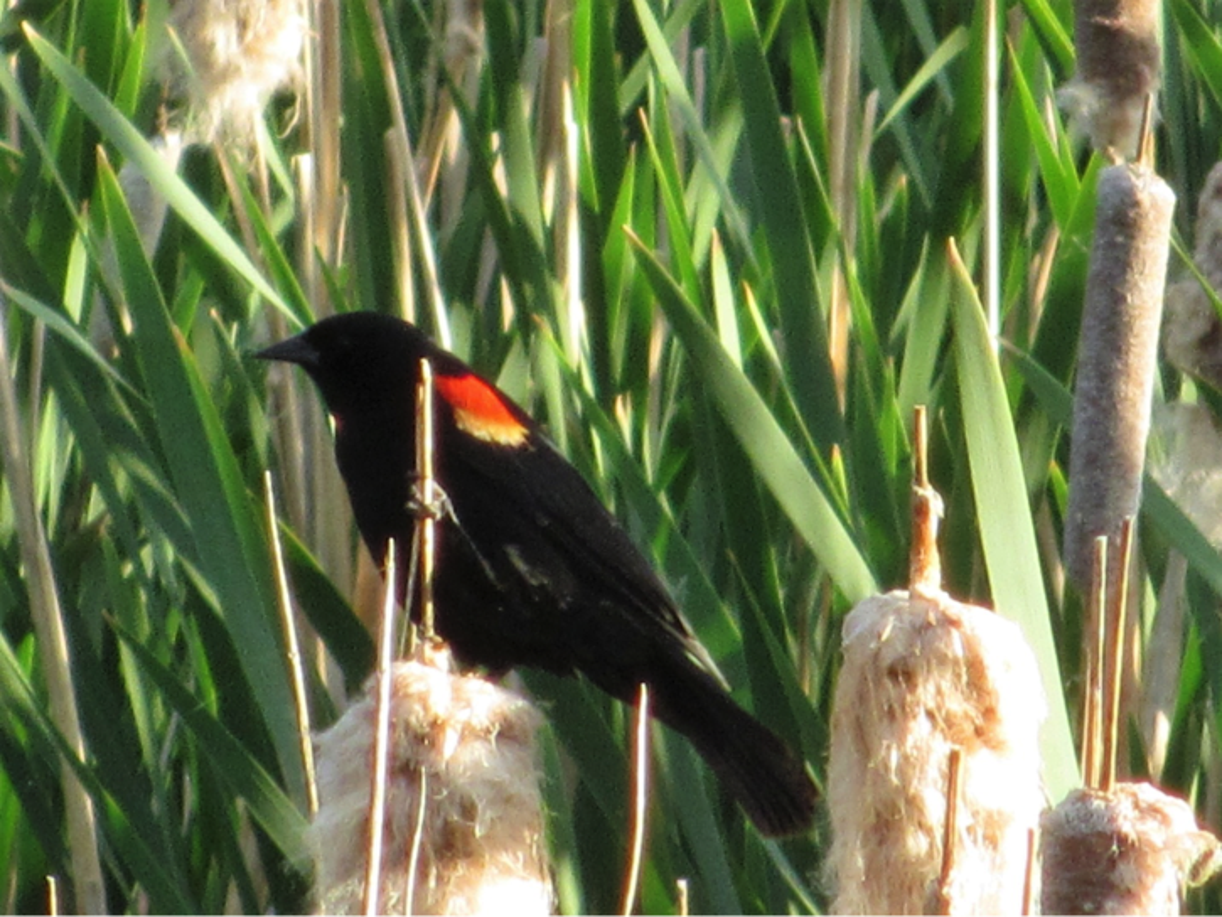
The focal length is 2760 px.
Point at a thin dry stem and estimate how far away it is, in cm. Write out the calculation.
Position in the image: (294, 651)
Opposite edges: (267, 472), (314, 813)
Span in pixels = sqrt((314 - 267)**2 + (813 - 472)**2) = 344 px
Real span ~ 11.0 cm
Distance = focal length * real span / span in pixels = 2760 * 11.0 / 344 = 88.3 cm
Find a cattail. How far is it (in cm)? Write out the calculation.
Position in the image: (1116, 358)
Opposite edges: (1086, 590), (1140, 169)
Span in pixels = sqrt((1140 - 1086)**2 + (590 - 169)**2) = 424 px
Real span ~ 13.2 cm
Distance = focal length * real span / span in pixels = 2760 * 13.2 / 424 = 85.9 cm
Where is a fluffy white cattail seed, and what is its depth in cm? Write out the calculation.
Position in the image: (909, 749)
Opposite edges: (926, 914), (936, 594)
Span in pixels = sqrt((936 - 926)**2 + (914 - 594)**2) = 320 px
Real span ~ 8.9 cm
Distance = focal length * real span / span in pixels = 2760 * 8.9 / 320 = 76.8 cm
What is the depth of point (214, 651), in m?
1.053
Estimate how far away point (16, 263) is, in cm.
102.7
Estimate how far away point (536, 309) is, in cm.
109.5
